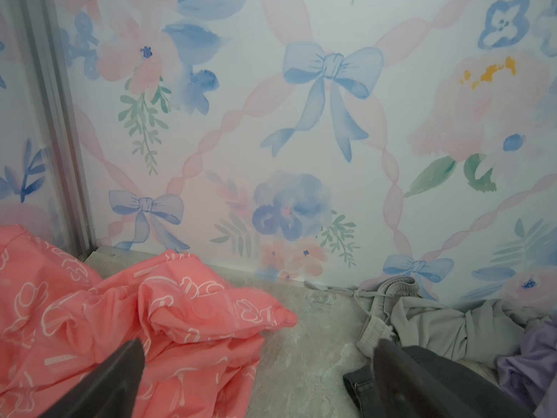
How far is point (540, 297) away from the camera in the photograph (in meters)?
0.58

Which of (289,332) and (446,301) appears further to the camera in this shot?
(446,301)

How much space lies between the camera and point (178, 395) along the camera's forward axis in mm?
250

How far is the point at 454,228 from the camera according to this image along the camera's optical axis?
49.4 cm

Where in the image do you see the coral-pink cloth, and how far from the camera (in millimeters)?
(32, 310), 255 millimeters

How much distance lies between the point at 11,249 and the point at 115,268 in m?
0.18

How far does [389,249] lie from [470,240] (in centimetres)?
15.5

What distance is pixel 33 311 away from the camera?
0.839 ft

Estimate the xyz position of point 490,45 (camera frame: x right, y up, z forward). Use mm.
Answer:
(290, 211, 364)

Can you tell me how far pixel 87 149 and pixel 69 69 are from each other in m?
0.11

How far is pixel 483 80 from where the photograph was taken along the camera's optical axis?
0.38 m

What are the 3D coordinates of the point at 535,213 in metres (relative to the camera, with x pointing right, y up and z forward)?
(0.470, -0.007, 0.487)

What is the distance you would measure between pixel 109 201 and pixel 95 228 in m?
0.07

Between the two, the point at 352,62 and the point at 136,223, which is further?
the point at 136,223

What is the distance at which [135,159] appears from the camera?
40.0 cm

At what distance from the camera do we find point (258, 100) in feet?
1.23

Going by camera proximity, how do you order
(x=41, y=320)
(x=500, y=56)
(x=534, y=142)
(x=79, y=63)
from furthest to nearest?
1. (x=534, y=142)
2. (x=500, y=56)
3. (x=79, y=63)
4. (x=41, y=320)

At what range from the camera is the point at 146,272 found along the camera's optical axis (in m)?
0.32
